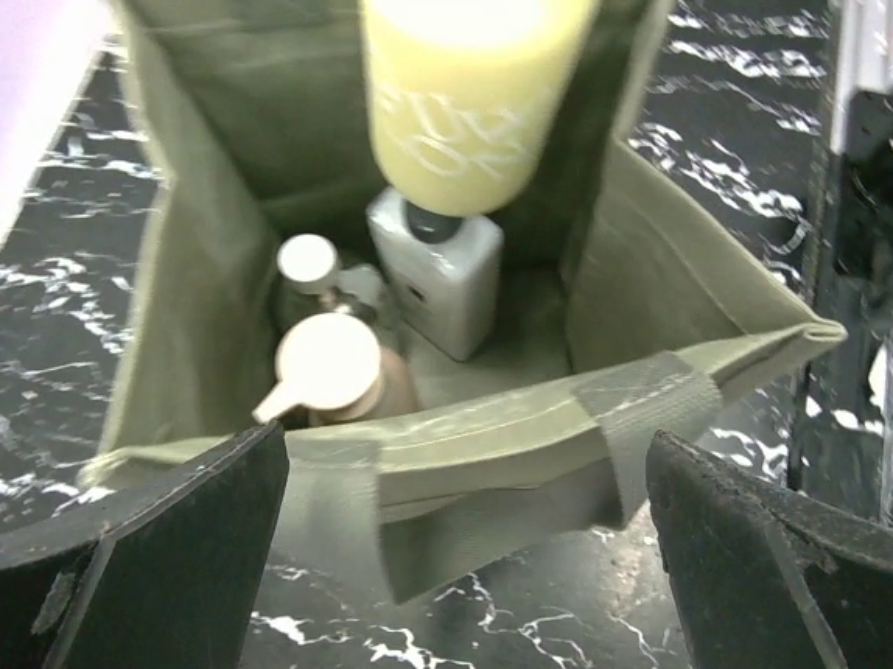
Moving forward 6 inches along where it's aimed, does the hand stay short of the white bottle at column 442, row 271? yes
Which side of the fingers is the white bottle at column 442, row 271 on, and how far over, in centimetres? left by 1.6 centimetres
